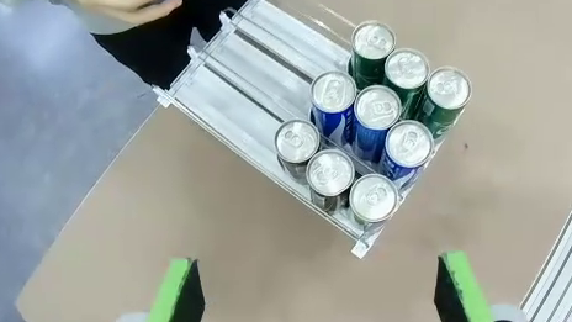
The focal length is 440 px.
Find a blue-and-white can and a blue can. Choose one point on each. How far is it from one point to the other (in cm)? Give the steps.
Blue-and-white can: at (409, 140), depth ≈ 46.6 cm
Blue can: at (333, 91), depth ≈ 49.1 cm
Gap across the image ≈ 9.6 cm
Depth gap = 49.1 − 46.6 = 2.5 cm
Distance = √(gap across the image² + depth gap²) = √(9.6² + 2.5²) = 9.9 cm
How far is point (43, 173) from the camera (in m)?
1.57
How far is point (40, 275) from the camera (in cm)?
56.8
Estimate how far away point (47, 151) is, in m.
1.60
